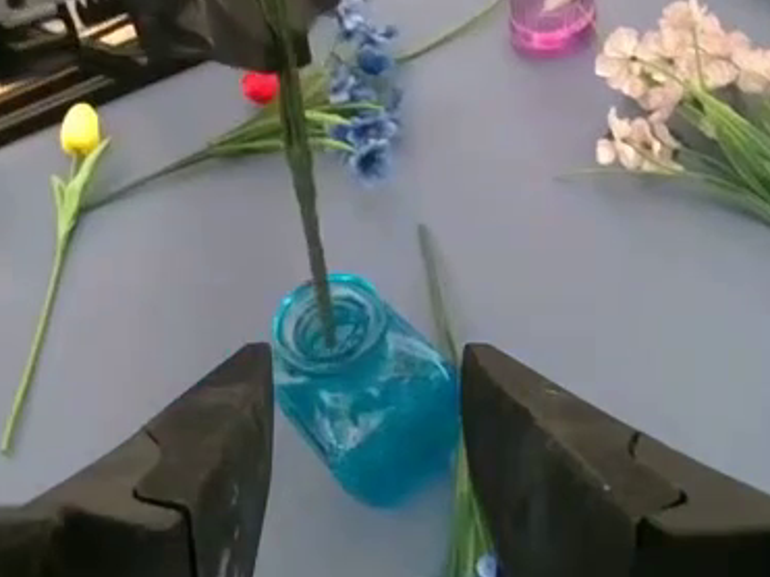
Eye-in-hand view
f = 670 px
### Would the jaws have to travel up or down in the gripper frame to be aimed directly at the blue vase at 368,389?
down

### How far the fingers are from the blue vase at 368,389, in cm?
16.5 cm

